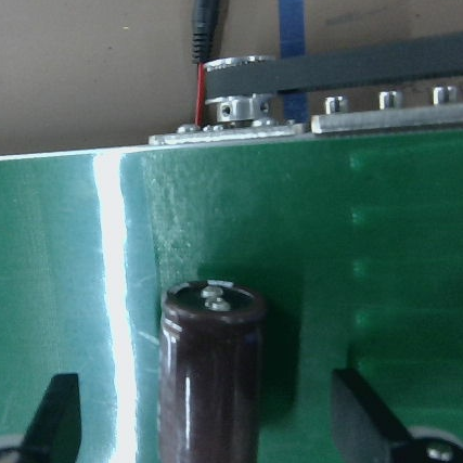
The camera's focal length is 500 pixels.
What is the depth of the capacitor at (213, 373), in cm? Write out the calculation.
Physical size ≈ 2.9 cm
Opposite edges: (160, 372), (260, 374)
Apparent size = √((260 − 160)² + (374 − 372)²) = 100 px
Distance = focal length × physical size ÷ apparent size = 500 × 2.9 ÷ 100 = 14.5 cm
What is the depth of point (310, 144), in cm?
14.5
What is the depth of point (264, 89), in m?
0.168
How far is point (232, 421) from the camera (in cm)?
14.1
